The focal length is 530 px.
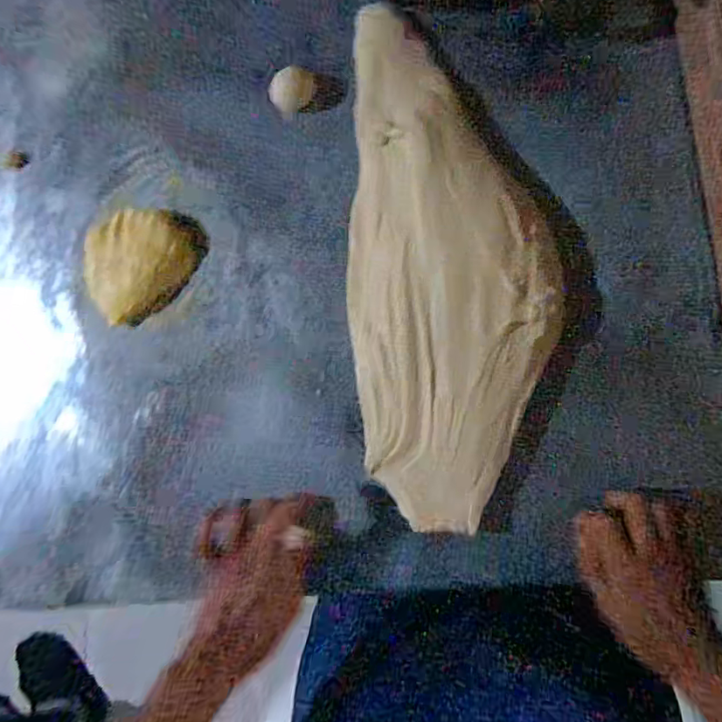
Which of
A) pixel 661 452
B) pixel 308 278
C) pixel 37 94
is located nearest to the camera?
pixel 661 452

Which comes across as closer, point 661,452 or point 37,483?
point 661,452

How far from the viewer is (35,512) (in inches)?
22.26

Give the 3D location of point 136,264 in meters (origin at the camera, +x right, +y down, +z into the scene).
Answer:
(-0.208, -0.096, 0.533)

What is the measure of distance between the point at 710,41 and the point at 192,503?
629mm

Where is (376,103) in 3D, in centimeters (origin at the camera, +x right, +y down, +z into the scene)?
(1.6, -25.5, 49.5)

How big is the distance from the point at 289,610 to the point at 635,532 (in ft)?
0.98

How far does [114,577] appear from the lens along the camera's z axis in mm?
544

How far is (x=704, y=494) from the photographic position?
1.354 feet

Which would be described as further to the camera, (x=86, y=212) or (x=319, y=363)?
(x=86, y=212)

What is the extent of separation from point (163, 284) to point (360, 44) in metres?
0.31

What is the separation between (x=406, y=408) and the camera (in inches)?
18.47

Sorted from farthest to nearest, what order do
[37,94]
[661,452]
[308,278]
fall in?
[37,94] → [308,278] → [661,452]

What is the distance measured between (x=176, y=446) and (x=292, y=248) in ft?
0.69

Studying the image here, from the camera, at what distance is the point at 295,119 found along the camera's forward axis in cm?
53.2

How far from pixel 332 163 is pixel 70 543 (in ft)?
1.41

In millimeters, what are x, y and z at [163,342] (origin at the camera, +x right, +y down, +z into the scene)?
(-182, -22, 539)

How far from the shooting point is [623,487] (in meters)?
0.45

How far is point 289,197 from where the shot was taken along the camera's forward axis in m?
0.53

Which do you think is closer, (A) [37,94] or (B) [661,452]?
(B) [661,452]

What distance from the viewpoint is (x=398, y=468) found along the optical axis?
0.48m

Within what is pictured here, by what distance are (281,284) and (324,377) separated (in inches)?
3.97

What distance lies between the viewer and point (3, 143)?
23.29 inches
